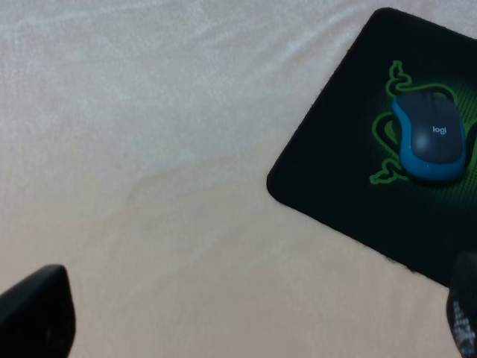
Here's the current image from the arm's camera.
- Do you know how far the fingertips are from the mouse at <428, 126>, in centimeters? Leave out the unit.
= 30.3
